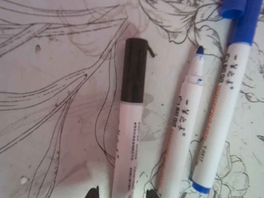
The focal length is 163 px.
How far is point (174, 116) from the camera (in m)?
0.119
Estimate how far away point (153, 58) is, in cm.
10.8
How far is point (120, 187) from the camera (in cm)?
10.4
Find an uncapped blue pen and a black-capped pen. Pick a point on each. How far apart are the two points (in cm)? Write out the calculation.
Uncapped blue pen: pixel (177, 135), depth ~ 10.9 cm
Black-capped pen: pixel (126, 145), depth ~ 10.0 cm
Difference across the image ~ 3.5 cm
Depth difference = 10.9 - 10.0 = 0.9 cm
Distance = sqrt(difference across the image**2 + depth difference**2) = sqrt(3.5**2 + 0.9**2) = 3.6 cm
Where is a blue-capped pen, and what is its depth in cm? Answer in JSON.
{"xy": [223, 105], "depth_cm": 11.6}
